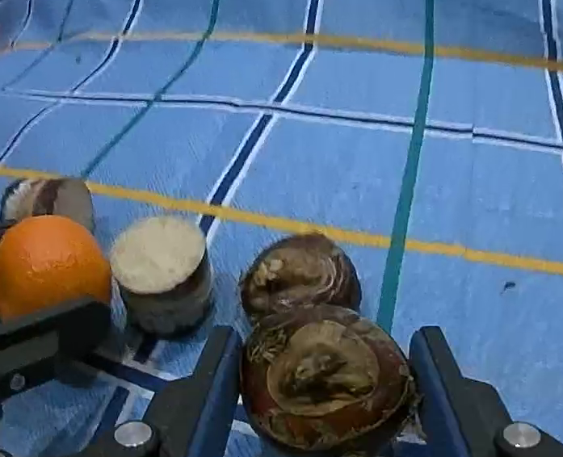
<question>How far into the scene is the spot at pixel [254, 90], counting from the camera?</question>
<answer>The estimated depth of the spot at pixel [254, 90] from the camera is 274 millimetres.</answer>
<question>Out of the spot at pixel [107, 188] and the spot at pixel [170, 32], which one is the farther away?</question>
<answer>Given the spot at pixel [107, 188] and the spot at pixel [170, 32], the farther one from the lens is the spot at pixel [170, 32].</answer>
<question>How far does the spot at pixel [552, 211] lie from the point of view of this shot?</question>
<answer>The range from the camera to the spot at pixel [552, 211] is 181 millimetres.</answer>
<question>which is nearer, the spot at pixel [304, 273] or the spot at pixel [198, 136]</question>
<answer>Comparing the spot at pixel [304, 273] with the spot at pixel [198, 136], the nearer to the camera is the spot at pixel [304, 273].</answer>
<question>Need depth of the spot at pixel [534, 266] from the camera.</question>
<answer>From the viewpoint of this photo, the spot at pixel [534, 266] is 164 millimetres away.</answer>
